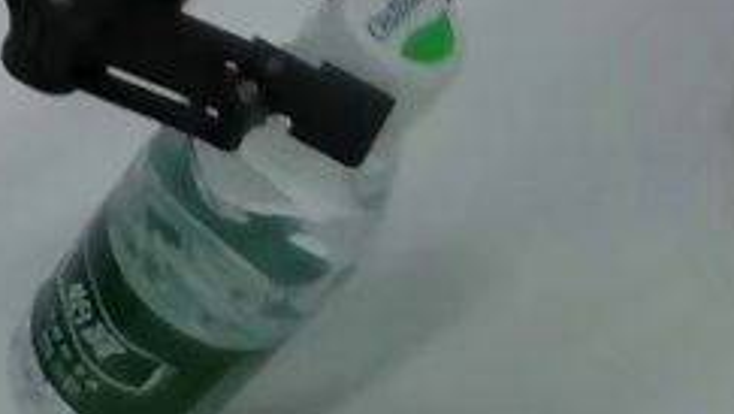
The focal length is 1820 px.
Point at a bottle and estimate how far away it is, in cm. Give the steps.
Pixel: (209, 252)
Opposite edges: (152, 136), (329, 297)
Span in pixels = √((329 - 152)² + (297 - 136)²) = 239 px
Actual span ≈ 5.8 cm
Distance from the camera = focal length · actual span / span in pixels = 1820 · 5.8 / 239 = 44.2 cm
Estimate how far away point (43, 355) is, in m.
0.490
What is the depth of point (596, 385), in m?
0.484
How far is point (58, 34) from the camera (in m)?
0.383
